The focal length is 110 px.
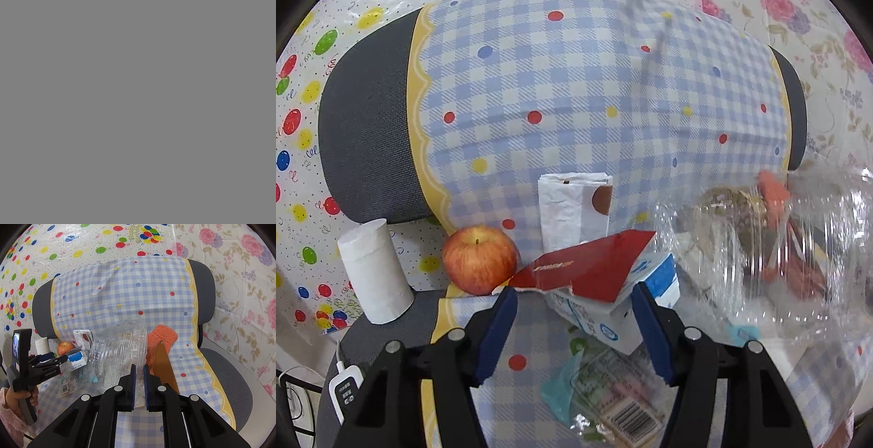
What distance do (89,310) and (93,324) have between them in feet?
0.170

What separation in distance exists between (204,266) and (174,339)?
337 mm

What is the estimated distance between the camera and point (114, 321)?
0.355m

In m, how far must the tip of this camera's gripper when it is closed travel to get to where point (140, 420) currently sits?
0.123

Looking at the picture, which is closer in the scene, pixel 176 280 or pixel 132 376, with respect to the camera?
pixel 132 376

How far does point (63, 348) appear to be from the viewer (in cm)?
34.6

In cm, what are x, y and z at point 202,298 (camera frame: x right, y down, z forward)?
(23.2, -15.9, 31.7)

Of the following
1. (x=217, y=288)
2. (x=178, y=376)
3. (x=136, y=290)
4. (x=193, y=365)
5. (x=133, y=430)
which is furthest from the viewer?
(x=217, y=288)

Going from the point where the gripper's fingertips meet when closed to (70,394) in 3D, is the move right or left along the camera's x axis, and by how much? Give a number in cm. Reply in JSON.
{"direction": "left", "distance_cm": 17.9}

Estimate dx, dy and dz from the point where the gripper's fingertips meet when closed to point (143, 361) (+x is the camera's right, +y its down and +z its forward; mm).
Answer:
(6, -7, 25)

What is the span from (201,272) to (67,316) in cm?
53.4

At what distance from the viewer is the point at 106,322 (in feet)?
1.151

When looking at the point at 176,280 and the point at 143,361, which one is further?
the point at 176,280

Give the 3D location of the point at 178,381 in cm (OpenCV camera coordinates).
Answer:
(10.2, 10.4, 25.2)

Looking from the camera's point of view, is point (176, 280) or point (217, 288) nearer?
point (176, 280)

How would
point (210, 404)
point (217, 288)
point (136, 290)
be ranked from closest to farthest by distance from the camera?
point (210, 404) → point (136, 290) → point (217, 288)

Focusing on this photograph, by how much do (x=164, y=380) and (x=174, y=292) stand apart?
28.3cm

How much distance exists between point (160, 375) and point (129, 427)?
4.96 inches

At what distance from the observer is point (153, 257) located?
11.85 inches

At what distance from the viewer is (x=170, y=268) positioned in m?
0.302

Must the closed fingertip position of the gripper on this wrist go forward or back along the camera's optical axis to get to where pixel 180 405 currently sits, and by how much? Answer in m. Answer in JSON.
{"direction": "back", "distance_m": 0.068}

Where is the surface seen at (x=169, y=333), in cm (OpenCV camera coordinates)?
(8.8, -2.4, 30.0)

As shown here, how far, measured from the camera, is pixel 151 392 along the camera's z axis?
7.4 cm

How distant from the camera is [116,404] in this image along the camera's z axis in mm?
62

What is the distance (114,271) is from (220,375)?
0.473m

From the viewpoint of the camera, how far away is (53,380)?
254mm

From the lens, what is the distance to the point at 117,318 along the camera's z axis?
35.3 centimetres
